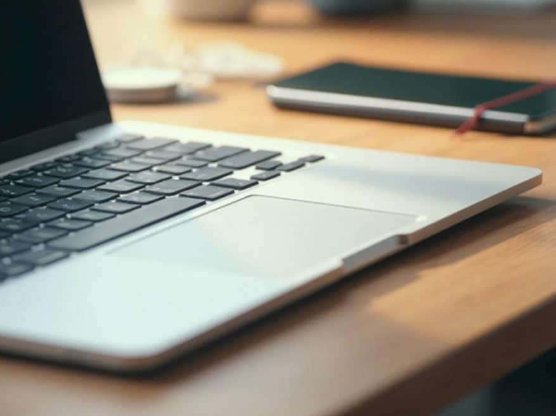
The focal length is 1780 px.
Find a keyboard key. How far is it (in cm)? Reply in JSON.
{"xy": [125, 224], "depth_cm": 76.8}
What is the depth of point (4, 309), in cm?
68.5
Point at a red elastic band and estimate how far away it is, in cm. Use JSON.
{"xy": [505, 102], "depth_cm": 99.1}
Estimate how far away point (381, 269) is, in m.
0.749
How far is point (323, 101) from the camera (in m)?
1.030
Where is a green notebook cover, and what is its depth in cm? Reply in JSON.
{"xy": [442, 89], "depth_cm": 102.9}
